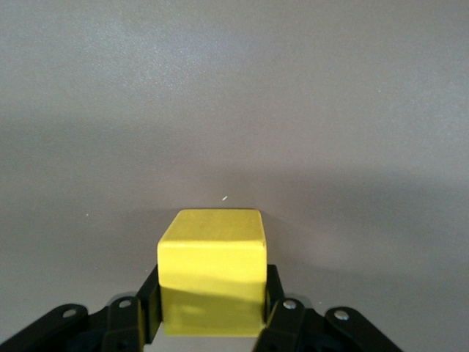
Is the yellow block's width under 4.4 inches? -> Yep
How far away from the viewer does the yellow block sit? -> About 5.0 inches
